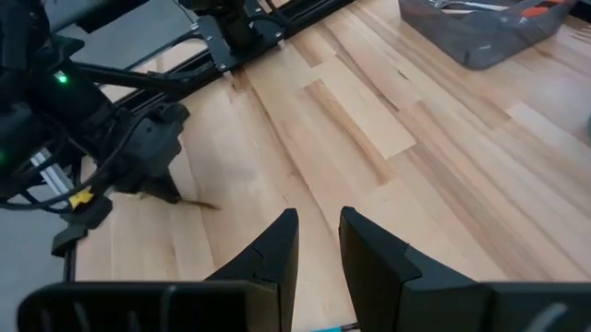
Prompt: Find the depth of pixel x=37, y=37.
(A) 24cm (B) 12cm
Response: (A)

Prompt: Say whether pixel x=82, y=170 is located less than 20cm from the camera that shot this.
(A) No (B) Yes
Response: (A)

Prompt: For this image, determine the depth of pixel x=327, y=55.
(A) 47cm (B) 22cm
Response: (A)

